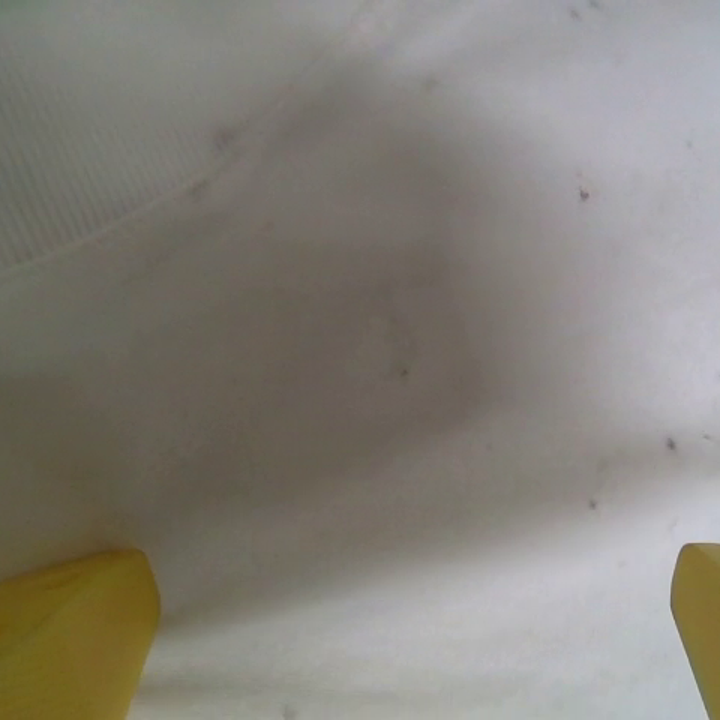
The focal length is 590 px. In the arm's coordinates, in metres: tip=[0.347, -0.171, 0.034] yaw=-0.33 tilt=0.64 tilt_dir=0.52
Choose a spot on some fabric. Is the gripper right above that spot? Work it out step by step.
Fabric: at (405, 315)
Spot straight below the gripper: (362, 541)
Gap right in the picture ≈ 0.009 m
Gap up in the picture ≈ 0.043 m
Picture right, in the arm's axes = (cos(yaw), sin(yaw)) = (cos(-0.33), sin(-0.33)) = (0.946, -0.324)
Picture up, in the arm's axes = (-sin(yaw), cos(yaw)) = (0.324, 0.946)
Move = gap right * picture right + gap up * picture up = 0.009 * (0.946, -0.324) + 0.043 * (0.324, 0.946) = (0.022, 0.038) m
New position = tip + move = (0.347, -0.171) + (0.022, 0.038) = (0.369, -0.133) m
Distance to move = sqrt(0.022^2 + 0.038^2) = 0.044 m
Lined up (within 0.02 m)? 0.044 >= 0.02, so no
